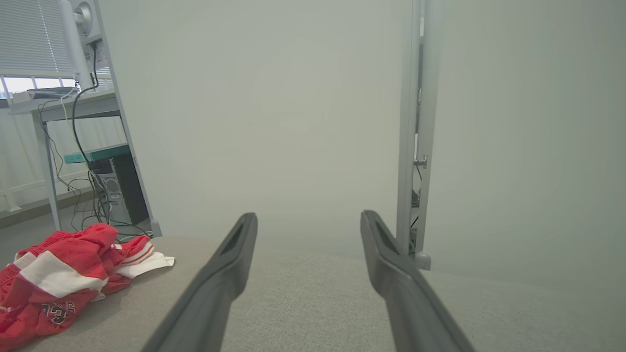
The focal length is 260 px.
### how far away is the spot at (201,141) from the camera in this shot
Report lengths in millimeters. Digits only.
825

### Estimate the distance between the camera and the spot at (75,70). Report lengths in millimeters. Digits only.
1087

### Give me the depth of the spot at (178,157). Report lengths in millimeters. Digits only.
880

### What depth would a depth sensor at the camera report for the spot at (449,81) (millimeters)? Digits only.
549

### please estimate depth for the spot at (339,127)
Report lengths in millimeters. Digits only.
651

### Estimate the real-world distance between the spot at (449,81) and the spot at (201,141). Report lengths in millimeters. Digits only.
701

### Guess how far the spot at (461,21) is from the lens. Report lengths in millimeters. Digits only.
518

